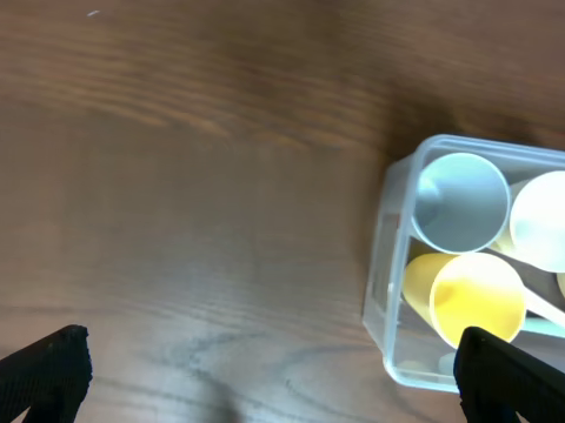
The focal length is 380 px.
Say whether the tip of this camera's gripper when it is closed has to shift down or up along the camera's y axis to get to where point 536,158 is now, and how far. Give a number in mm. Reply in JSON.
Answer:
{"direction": "up", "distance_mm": 73}

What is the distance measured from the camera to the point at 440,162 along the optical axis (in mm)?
300

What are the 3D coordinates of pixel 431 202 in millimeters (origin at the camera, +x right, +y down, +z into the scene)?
(140, -8, 366)

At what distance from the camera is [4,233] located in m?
0.343

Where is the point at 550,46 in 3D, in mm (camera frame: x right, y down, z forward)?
(266, -165, 387)

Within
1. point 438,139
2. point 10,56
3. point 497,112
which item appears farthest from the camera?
point 497,112

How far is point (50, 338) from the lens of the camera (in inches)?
3.22

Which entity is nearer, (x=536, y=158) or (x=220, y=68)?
(x=536, y=158)

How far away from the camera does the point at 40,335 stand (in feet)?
1.140

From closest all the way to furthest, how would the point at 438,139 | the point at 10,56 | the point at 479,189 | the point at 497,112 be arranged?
the point at 438,139 → the point at 479,189 → the point at 10,56 → the point at 497,112

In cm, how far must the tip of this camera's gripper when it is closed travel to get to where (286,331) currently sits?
28.6

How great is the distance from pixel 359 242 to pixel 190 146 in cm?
18.6

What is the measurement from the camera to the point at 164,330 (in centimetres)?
35.8

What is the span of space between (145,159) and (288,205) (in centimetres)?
14.2

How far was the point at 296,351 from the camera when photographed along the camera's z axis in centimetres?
37.0

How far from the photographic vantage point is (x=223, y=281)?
362 mm

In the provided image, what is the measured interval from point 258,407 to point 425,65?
1.214ft

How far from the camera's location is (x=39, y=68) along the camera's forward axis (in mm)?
344

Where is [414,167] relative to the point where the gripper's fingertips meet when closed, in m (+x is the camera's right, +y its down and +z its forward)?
(0.101, -0.066, 0.188)

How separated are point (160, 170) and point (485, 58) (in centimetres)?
33.5

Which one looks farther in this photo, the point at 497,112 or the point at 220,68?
the point at 497,112

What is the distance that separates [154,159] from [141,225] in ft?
0.207

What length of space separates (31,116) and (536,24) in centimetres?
49.7

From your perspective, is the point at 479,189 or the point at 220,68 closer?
the point at 479,189

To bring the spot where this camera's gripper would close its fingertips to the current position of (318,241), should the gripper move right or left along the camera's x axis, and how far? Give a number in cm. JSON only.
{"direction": "right", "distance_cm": 3.9}

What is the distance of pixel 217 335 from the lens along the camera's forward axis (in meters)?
0.363

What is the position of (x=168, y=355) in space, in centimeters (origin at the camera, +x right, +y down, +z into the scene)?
(-10.8, 13.7, 35.9)
